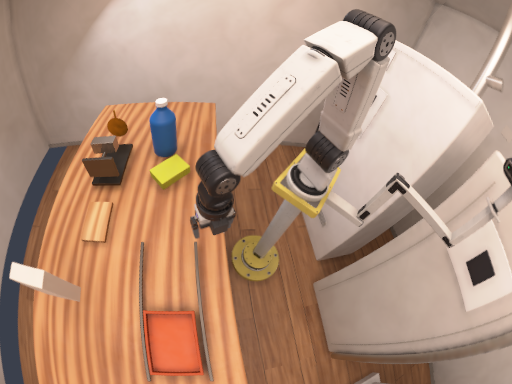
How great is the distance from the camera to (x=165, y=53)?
1257 mm

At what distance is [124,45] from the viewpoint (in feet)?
3.520

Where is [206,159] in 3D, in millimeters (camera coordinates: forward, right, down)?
(282, -72, -47)

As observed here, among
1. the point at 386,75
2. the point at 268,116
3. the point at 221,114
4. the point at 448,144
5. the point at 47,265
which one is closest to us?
the point at 268,116

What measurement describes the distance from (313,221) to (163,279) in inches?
53.37

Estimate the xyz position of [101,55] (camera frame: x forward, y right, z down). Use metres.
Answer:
(1.054, -1.325, -1.171)

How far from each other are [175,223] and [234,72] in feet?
4.921

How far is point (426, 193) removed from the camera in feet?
2.903

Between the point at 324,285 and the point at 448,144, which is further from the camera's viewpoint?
the point at 324,285

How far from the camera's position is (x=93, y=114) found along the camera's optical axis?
147.4 cm

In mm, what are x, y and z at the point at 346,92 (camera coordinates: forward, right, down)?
(313, 168, -185)

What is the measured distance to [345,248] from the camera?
1.413 m

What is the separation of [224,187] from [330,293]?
50.23 inches

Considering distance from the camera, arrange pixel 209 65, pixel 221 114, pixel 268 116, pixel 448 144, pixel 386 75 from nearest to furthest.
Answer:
1. pixel 268 116
2. pixel 448 144
3. pixel 386 75
4. pixel 209 65
5. pixel 221 114

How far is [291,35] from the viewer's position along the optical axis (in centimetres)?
131.3

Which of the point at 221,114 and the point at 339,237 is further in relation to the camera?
the point at 221,114

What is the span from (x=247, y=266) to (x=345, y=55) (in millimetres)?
1362

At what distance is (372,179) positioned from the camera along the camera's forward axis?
3.292ft

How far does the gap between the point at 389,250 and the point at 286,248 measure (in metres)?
0.909

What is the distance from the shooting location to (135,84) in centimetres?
140.0

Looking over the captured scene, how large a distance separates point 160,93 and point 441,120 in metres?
2.050

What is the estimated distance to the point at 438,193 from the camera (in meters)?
1.374

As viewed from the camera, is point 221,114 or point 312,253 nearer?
point 312,253
